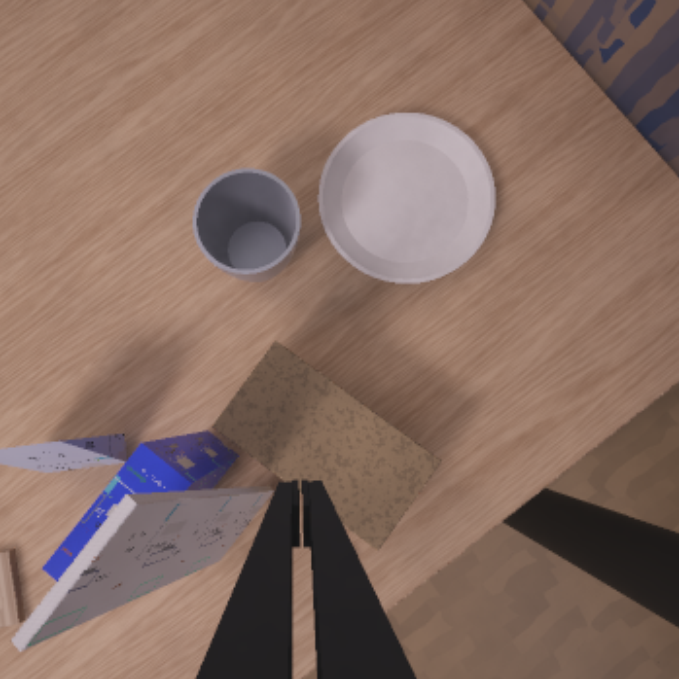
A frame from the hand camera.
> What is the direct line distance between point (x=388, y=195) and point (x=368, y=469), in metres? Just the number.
0.25
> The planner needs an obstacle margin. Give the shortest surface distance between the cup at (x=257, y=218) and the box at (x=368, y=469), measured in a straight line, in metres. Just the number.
0.05
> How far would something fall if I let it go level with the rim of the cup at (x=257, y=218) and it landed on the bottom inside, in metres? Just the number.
0.07
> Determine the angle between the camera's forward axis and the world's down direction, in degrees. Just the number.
8
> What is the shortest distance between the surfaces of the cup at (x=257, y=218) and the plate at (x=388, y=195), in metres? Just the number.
0.03
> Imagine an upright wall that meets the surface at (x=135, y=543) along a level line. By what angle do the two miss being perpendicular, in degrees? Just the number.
78
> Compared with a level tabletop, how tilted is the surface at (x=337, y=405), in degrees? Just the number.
0
